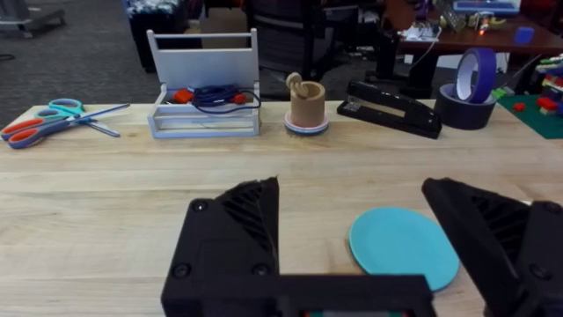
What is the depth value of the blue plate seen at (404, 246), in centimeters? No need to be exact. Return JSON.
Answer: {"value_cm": 36}
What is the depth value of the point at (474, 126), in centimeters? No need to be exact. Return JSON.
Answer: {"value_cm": 56}
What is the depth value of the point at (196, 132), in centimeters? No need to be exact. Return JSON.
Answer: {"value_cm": 55}
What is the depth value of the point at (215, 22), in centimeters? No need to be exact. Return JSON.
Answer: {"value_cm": 310}
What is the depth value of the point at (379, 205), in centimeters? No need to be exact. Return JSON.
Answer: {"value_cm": 42}
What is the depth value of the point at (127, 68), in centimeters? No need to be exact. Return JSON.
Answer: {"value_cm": 331}
